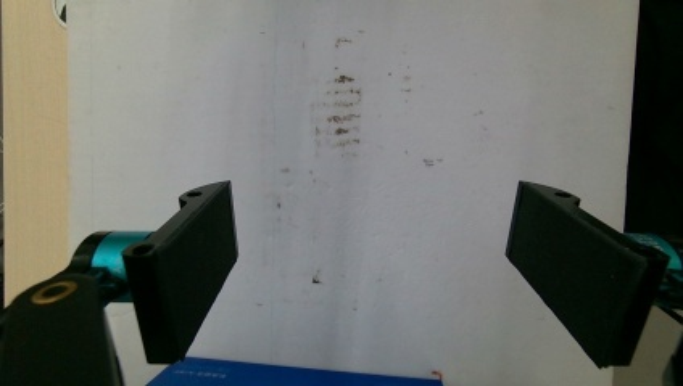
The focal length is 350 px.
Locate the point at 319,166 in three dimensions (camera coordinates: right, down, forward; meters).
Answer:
(-0.018, -0.023, 0.310)

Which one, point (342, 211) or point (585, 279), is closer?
point (585, 279)

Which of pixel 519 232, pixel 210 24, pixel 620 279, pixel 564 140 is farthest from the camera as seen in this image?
pixel 210 24

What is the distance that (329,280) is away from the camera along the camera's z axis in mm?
311

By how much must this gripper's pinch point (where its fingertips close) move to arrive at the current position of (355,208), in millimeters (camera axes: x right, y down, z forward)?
(3, 8, 195)

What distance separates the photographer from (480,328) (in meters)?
0.300

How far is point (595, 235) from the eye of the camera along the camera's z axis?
0.240 feet

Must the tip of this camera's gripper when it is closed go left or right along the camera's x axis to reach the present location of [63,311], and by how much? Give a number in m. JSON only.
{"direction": "left", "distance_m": 0.057}

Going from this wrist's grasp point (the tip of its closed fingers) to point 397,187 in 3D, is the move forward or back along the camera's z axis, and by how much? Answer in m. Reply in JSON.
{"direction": "forward", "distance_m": 0.192}

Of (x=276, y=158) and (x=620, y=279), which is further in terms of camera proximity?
(x=276, y=158)

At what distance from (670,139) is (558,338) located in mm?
258

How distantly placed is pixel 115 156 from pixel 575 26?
42.6cm

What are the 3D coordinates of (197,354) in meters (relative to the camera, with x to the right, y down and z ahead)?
(-0.134, 0.153, 0.326)

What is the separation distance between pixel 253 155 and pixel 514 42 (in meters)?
0.245

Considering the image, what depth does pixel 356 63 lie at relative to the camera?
1.002 ft

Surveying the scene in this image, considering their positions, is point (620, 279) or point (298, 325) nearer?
point (620, 279)

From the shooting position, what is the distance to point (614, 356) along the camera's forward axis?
0.228ft

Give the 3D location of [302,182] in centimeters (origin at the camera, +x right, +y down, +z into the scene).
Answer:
(-3.4, -0.8, 31.2)

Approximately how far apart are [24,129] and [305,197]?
310mm

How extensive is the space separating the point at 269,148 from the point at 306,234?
0.084m

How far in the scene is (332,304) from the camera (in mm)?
311

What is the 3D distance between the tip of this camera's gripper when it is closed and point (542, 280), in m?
0.050

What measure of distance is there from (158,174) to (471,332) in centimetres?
31.6

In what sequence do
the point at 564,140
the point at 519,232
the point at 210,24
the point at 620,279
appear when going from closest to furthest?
the point at 620,279 < the point at 519,232 < the point at 564,140 < the point at 210,24

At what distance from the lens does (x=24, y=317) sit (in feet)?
0.186

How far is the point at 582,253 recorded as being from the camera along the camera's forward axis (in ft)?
0.252

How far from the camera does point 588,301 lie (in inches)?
2.94
